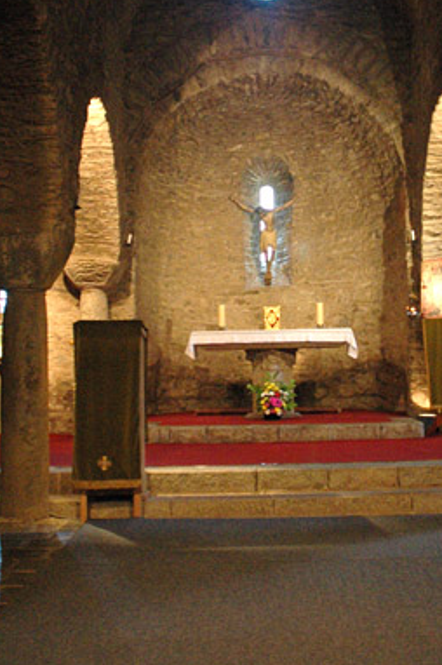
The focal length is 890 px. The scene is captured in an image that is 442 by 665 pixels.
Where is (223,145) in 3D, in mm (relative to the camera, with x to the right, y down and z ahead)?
(39, -3342, 15700)

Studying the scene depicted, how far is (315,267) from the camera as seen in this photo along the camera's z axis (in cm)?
1547

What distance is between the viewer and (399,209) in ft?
45.6

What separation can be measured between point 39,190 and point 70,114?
85 cm

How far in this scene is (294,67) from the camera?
13753 millimetres

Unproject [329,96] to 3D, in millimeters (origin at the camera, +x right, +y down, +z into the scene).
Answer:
(1835, -3994, 14676)

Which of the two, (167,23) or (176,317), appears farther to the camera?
(176,317)

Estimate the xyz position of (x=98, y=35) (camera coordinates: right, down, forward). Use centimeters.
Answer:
(-136, -328, 968)

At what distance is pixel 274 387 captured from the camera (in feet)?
41.3

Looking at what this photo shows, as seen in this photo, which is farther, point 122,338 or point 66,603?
point 122,338

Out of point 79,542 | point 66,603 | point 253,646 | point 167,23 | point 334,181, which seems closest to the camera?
point 253,646

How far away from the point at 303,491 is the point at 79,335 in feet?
8.60

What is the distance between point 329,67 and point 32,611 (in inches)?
388

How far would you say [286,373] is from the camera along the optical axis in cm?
1277

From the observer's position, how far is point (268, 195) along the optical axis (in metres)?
15.9

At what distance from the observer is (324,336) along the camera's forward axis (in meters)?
12.5

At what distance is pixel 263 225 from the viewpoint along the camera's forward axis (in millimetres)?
15732

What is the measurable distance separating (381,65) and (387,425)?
5215 mm

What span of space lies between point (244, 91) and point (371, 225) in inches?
127

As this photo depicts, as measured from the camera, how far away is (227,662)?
15.9 feet

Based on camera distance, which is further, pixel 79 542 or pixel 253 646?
pixel 79 542

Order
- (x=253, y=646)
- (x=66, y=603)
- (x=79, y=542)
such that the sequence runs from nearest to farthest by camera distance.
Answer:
(x=253, y=646) → (x=66, y=603) → (x=79, y=542)

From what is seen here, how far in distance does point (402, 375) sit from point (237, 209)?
4300mm
